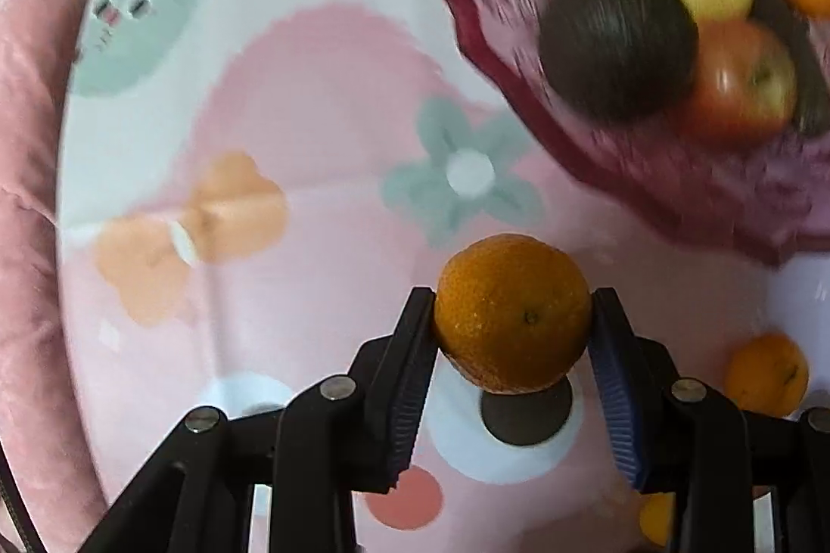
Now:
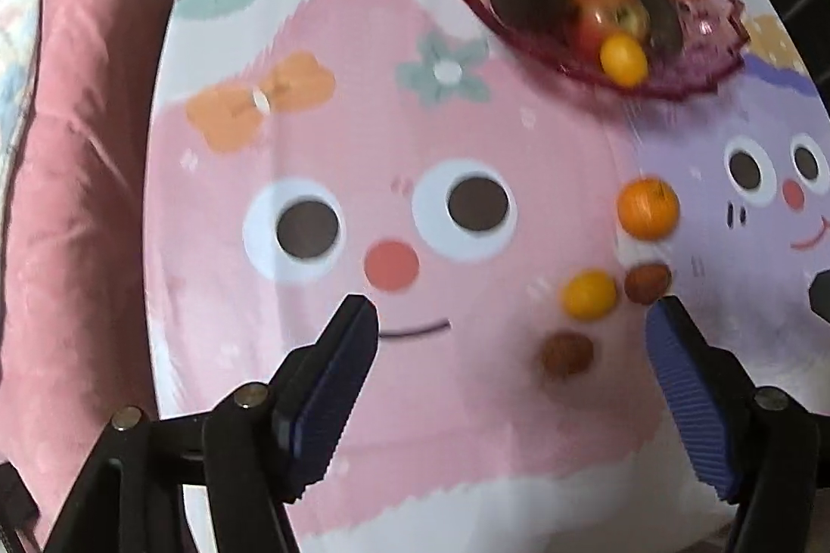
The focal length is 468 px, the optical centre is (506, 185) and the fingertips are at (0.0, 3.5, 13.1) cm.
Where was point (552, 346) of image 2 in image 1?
out of view
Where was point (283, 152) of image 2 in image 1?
[224, 331]
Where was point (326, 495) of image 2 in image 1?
out of view
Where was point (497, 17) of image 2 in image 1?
[551, 88]
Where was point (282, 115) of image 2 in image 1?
[216, 268]
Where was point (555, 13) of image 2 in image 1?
[666, 98]
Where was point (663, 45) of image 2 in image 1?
[817, 127]
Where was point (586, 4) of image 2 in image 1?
[707, 56]
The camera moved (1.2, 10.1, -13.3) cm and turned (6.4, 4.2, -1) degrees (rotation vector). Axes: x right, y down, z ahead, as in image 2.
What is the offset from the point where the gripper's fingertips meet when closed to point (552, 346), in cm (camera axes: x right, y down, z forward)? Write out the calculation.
Match in image 1: out of view, so can't triangulate
Depth by eye ≈ 26.7 cm
Right of the camera ≈ 2.8 cm
Down from the camera ≈ 9.6 cm
Offset = (right, down, depth) - fingertips = (2.8, 9.6, 26.7) - (0.0, 3.5, 13.1) = (2.8, 6.1, 13.6) cm
Is that point where the fingertips would close? no
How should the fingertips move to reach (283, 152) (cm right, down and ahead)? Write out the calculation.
Match in image 1: (224, 331)
Lens distortion: too large to triangulate
Depth by eye ≈ 28.4 cm
Right of the camera ≈ -14.7 cm
Down from the camera ≈ -2.2 cm
Offset = (right, down, depth) - fingertips = (-14.7, -2.2, 28.4) - (0.0, 3.5, 13.1) = (-14.7, -5.7, 15.3) cm
Is that point where the fingertips would close? no
